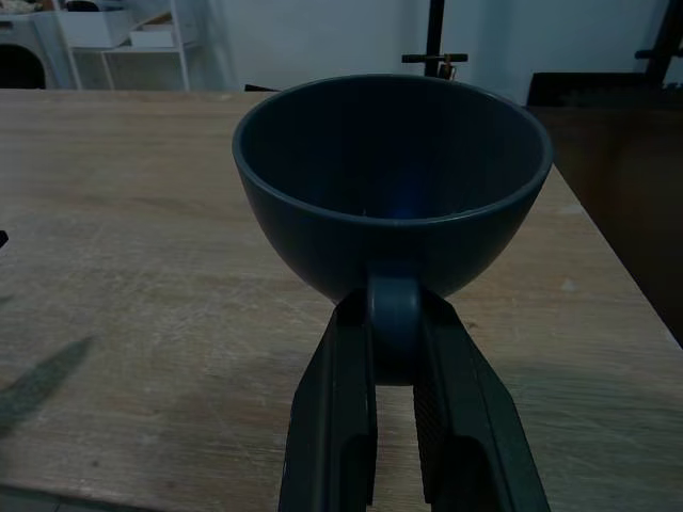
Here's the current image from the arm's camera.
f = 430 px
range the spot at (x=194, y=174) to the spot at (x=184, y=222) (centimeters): 9.4
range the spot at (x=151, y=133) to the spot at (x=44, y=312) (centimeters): 33.2
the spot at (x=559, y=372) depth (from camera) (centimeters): 18.3
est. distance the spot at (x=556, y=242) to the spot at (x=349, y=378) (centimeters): 24.3
